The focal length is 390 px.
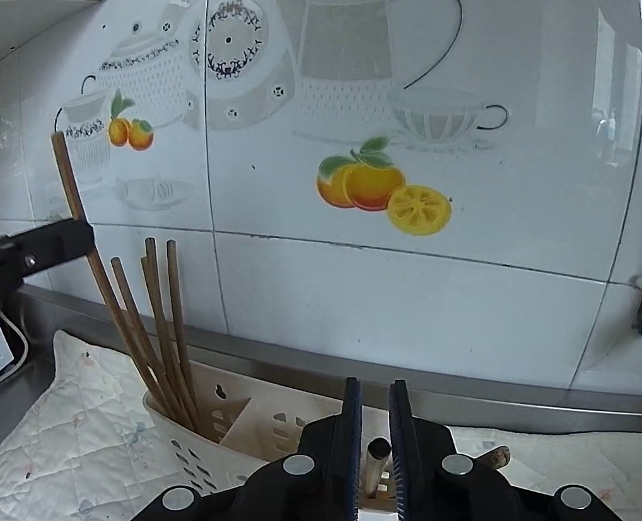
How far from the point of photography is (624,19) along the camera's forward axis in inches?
6.42

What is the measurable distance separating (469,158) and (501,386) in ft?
0.638

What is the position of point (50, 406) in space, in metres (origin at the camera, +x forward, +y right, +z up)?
(0.408, -0.378, -0.185)

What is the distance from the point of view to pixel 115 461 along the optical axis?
1.124 ft

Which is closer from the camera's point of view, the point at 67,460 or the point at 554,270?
the point at 554,270

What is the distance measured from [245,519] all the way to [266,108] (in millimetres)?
274

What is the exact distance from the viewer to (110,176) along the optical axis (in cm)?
35.5

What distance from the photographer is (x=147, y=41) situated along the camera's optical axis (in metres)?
0.285

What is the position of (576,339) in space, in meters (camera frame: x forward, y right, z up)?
(0.263, 0.208, -0.062)

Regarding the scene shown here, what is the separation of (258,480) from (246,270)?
0.279 metres

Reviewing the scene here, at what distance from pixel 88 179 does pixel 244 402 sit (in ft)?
0.968

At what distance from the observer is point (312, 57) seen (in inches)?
9.92

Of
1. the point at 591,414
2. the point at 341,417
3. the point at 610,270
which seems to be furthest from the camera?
the point at 591,414

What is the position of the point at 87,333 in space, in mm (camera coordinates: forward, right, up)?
(436, -308, -87)

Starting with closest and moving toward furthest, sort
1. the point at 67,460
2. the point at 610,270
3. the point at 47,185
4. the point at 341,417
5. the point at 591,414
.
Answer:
the point at 341,417
the point at 610,270
the point at 591,414
the point at 67,460
the point at 47,185

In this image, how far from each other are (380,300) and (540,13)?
25.1 centimetres

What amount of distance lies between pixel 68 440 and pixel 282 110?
436 mm

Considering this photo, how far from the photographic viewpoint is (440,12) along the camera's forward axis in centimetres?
21.1

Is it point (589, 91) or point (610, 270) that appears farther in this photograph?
point (610, 270)

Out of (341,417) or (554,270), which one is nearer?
(341,417)

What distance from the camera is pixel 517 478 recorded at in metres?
0.283

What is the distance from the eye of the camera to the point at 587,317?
0.252 m

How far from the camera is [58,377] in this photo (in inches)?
18.14
